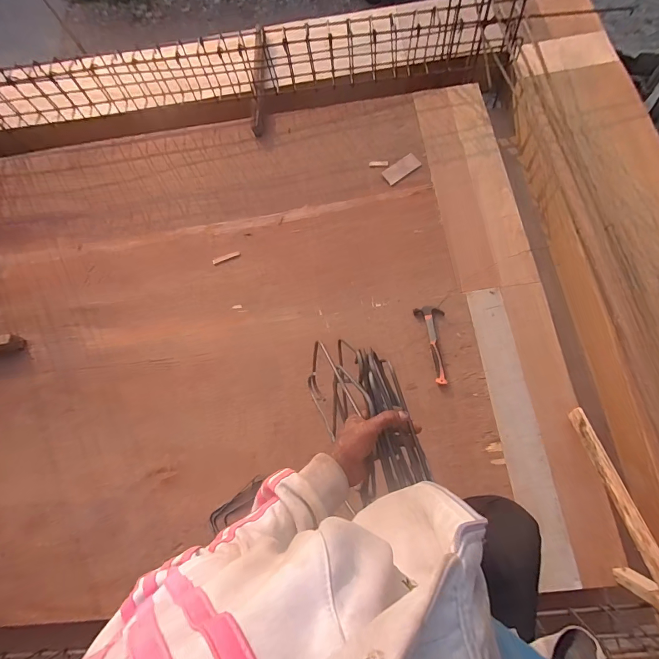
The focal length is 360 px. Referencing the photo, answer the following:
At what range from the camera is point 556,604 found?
3.628 feet

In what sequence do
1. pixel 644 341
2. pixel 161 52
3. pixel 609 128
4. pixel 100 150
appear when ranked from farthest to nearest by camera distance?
1. pixel 100 150
2. pixel 161 52
3. pixel 609 128
4. pixel 644 341

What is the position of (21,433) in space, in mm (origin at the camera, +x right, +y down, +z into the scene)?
(-1288, 440, 1596)

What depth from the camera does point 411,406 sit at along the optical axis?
1434 mm

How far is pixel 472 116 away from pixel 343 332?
1219 millimetres

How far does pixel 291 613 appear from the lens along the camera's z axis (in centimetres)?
14.6

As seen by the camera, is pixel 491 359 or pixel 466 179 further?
pixel 466 179

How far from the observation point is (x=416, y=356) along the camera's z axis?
1.455 m

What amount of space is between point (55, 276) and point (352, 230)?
4.790 ft

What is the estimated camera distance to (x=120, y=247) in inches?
73.00

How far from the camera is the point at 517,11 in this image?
168.2 cm

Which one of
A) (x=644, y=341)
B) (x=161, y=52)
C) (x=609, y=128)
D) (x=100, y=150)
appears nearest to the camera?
(x=644, y=341)

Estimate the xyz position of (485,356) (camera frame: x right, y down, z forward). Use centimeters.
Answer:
(62.7, 11.0, 142.2)

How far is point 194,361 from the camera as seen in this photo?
1.604 metres

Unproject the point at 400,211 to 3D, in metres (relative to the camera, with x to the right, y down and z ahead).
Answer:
(0.336, -0.553, 1.700)

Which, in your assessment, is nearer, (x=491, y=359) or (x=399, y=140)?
(x=491, y=359)

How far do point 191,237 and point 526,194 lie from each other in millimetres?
1704

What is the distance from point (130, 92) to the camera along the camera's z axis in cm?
194.2

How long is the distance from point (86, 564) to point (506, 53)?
2.702m

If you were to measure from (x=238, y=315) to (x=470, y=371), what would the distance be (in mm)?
1021

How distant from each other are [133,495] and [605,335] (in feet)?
6.454

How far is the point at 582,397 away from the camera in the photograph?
5.233 ft
